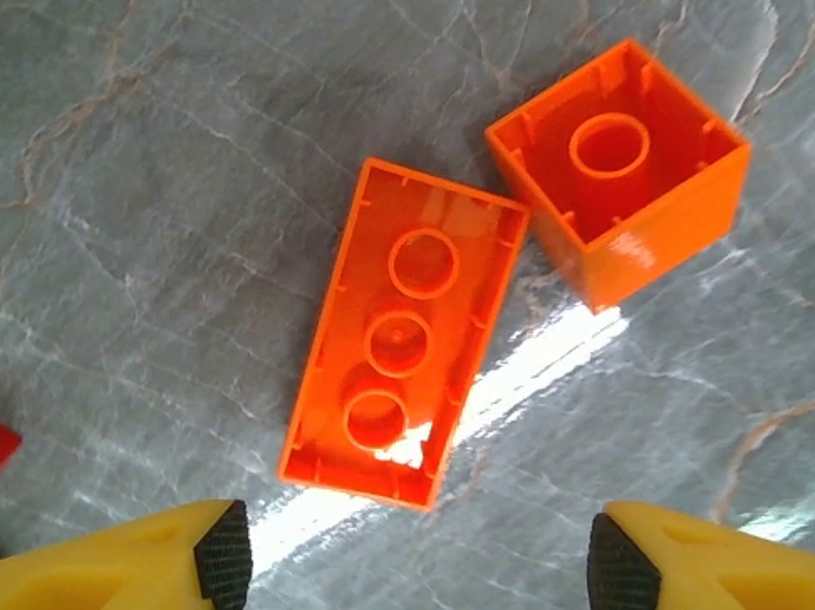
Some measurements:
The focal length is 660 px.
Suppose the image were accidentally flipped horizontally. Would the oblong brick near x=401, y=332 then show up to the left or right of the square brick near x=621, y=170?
right
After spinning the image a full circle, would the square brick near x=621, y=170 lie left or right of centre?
right
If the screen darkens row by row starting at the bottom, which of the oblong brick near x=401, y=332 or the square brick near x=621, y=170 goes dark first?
the oblong brick
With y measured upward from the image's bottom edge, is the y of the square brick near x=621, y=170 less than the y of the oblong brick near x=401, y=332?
no
